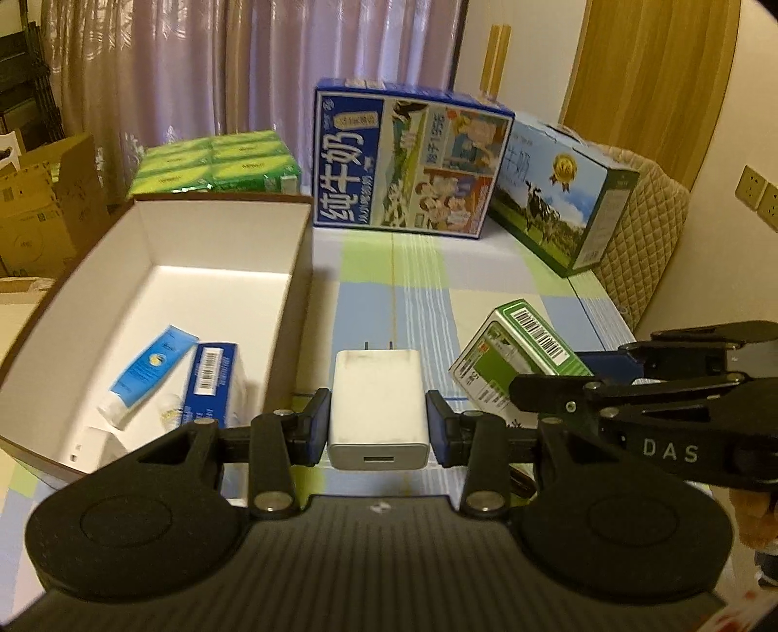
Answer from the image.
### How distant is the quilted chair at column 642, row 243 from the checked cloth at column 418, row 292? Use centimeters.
62.8 cm

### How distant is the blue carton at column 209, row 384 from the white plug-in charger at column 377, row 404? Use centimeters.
17.1 cm

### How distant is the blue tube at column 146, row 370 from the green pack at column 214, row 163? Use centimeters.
31.9 cm

